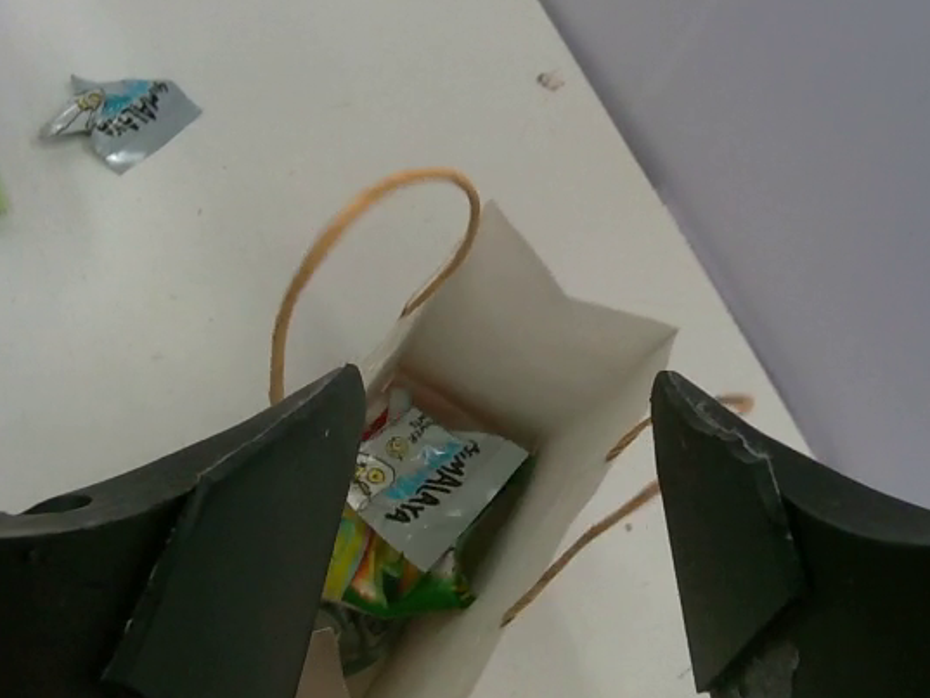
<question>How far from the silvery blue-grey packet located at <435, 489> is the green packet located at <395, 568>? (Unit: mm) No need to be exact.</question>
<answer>48mm</answer>
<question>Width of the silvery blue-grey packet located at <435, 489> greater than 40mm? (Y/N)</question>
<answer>Y</answer>
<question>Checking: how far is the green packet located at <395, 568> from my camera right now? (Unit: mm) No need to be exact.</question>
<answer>356mm</answer>
